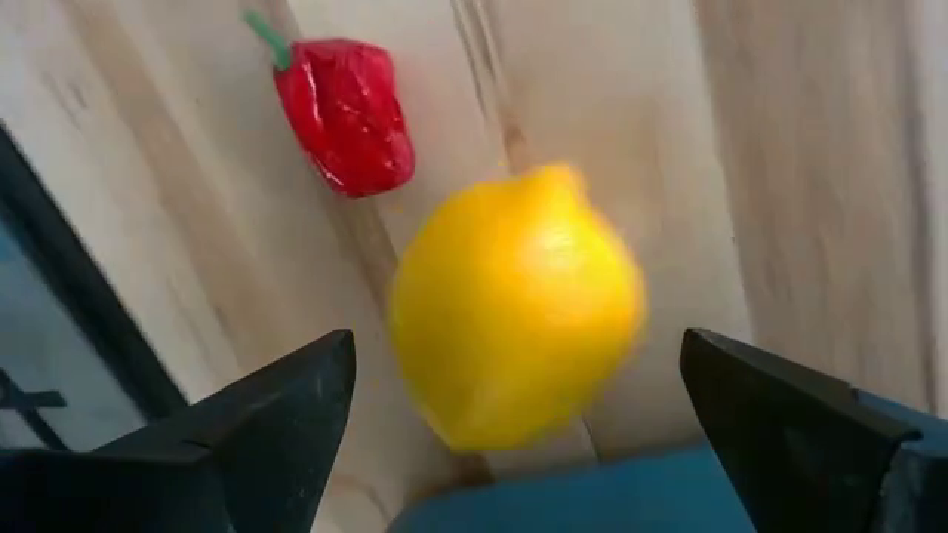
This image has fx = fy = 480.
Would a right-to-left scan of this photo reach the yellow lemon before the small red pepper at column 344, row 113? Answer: yes
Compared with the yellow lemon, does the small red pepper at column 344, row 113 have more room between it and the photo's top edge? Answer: no
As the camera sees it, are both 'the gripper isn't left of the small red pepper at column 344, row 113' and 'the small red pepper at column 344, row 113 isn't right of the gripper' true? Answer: yes
